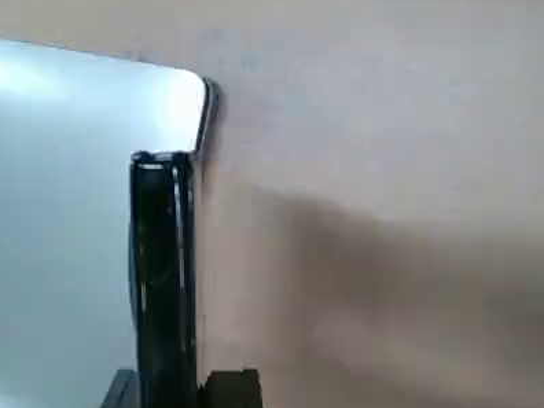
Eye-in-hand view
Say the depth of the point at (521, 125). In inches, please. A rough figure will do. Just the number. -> 8
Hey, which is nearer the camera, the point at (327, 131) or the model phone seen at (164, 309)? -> model phone seen at (164, 309)
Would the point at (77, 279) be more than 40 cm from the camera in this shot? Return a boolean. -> False
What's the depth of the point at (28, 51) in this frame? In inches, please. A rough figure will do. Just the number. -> 10
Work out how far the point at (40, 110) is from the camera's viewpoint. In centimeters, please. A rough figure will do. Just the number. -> 26
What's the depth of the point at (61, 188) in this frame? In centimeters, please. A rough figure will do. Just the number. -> 26
